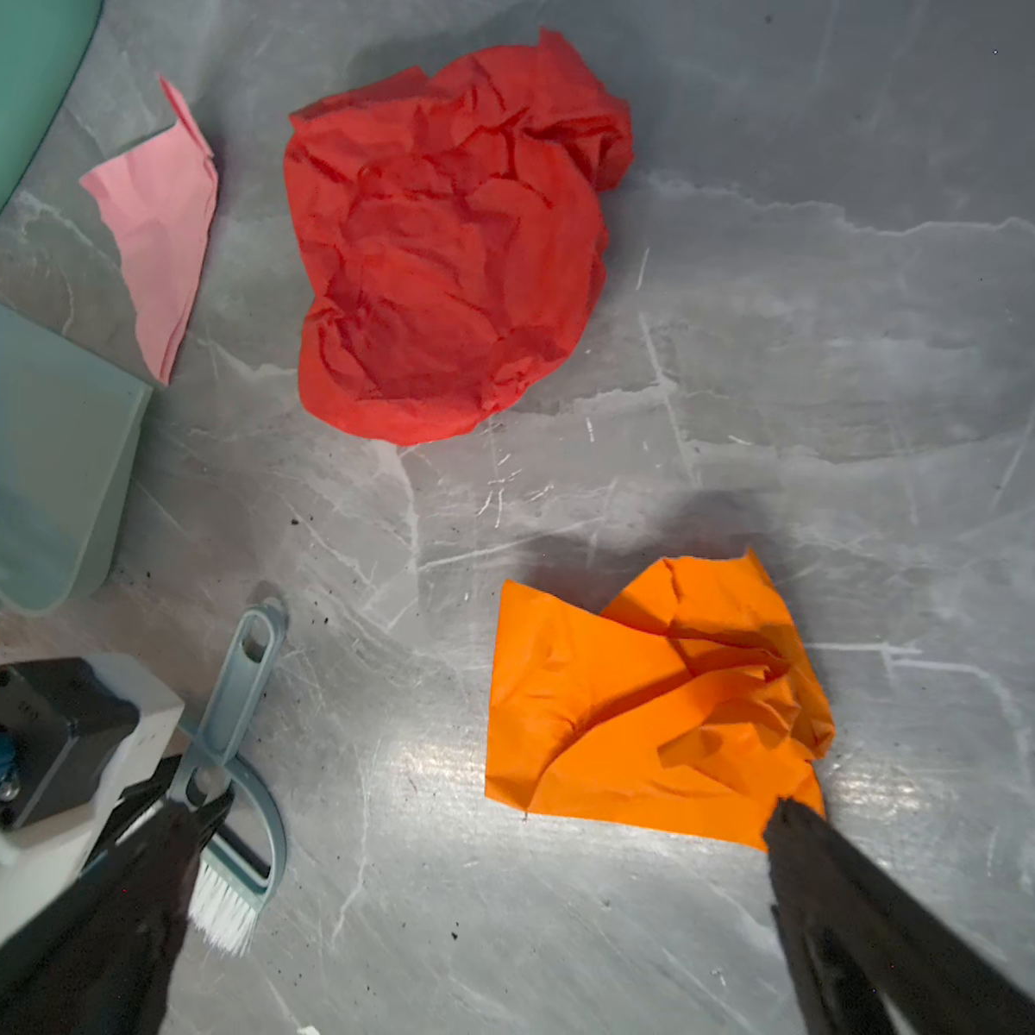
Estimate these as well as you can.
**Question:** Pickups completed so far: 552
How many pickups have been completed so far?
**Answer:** 552 pickups

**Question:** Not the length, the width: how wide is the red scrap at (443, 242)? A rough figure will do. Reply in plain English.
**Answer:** The physical width of the red scrap at (443, 242) comes out to 92 millimetres.

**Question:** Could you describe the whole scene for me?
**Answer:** A gray, marble-patterned surface is seen from above, with crumpled and folded colored paper lying on it. Along the left are pale green plastic items, a small brush with white bristles, and a black and white piece of equipment. Dark, blurry gripper fingers reach in from the bottom corners.

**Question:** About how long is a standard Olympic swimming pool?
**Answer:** 50 meters

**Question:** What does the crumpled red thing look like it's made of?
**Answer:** Paper

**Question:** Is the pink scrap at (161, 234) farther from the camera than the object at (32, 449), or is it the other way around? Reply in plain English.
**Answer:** In this photo, of the pink scrap at (161, 234) and the object at (32, 449), the more distant one is the object at (32, 449).

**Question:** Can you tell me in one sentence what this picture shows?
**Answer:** Several creased pieces of colored paper lie on a gray marbled surface, with a small brush and some greenish plastic items along the left side.

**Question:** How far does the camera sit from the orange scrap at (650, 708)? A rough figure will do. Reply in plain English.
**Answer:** The estimated depth of the orange scrap at (650, 708) from the camera is 174 millimetres.

